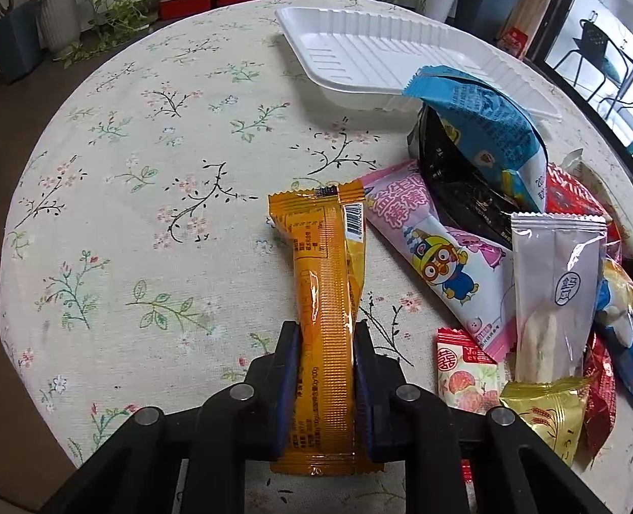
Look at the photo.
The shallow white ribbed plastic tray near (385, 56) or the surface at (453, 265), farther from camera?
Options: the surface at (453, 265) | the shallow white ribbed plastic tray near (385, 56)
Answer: the shallow white ribbed plastic tray near (385, 56)
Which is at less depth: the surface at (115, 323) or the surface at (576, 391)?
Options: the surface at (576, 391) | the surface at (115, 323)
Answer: the surface at (576, 391)
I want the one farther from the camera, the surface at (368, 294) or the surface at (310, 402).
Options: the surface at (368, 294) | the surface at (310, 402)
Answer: the surface at (368, 294)
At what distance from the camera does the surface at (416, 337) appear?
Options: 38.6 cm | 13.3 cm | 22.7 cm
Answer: 13.3 cm
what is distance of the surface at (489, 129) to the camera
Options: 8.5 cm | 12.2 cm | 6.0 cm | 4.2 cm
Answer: 12.2 cm
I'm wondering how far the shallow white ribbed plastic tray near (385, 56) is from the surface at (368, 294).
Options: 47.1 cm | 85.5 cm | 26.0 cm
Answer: 26.0 cm
